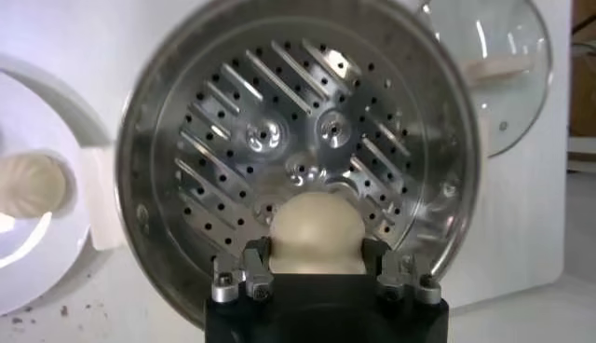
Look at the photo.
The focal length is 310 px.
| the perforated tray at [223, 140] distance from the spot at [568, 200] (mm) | 1229 |
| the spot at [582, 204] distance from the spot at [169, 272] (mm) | 1257 |
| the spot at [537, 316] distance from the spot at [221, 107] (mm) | 614 |
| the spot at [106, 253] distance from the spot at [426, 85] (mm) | 451 |
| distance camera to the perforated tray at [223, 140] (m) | 0.29 |
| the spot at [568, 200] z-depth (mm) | 1024 |
